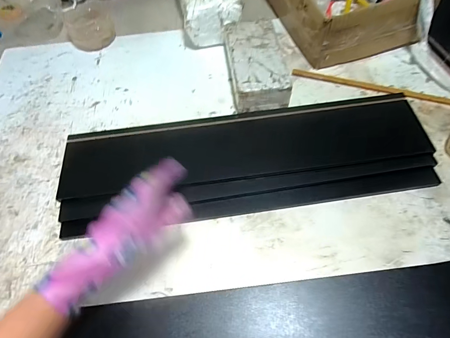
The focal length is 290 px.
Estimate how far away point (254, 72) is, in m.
0.57
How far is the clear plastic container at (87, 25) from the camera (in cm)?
69.7
